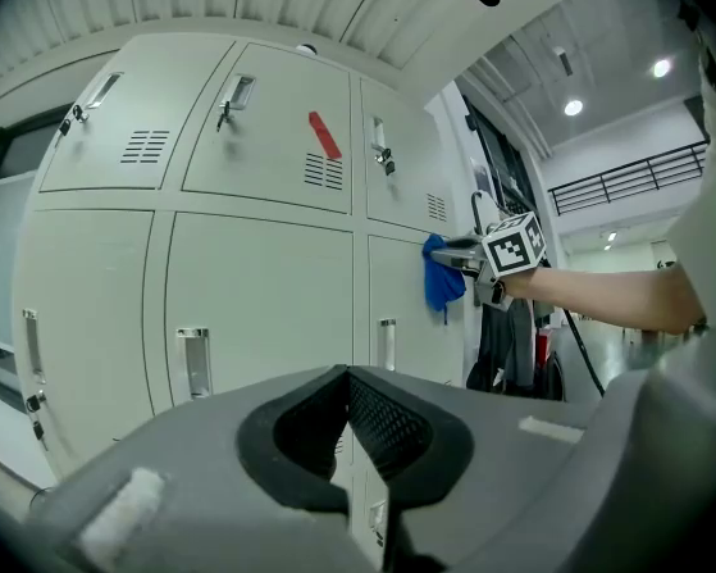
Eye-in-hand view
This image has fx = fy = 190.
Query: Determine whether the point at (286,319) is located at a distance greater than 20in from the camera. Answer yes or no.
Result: no
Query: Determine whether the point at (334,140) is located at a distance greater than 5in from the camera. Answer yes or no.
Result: yes
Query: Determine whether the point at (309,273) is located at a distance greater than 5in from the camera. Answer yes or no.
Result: yes
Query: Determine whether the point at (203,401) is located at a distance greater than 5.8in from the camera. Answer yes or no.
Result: no
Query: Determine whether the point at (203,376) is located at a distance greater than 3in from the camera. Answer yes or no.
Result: yes
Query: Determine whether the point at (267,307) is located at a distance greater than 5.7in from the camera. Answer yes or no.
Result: yes
